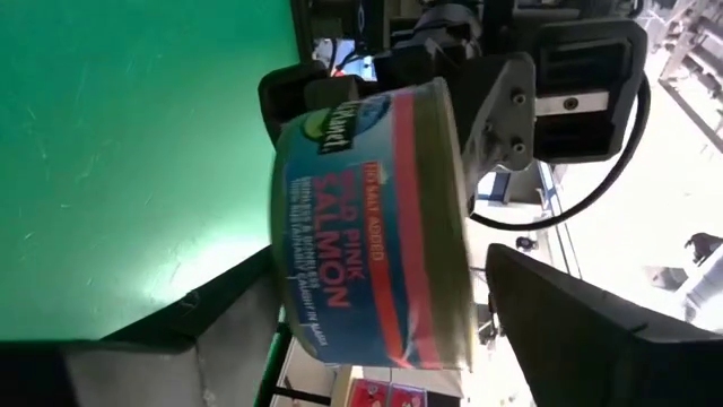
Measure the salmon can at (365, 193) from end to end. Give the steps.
Physical size ≈ 7.1 cm
Edges: (357, 100), (382, 365)
Apparent size = √((382 - 357)² + (365 - 100)²) = 266 px
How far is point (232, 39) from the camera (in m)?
0.350
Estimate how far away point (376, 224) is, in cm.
8.3
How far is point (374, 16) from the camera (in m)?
0.473
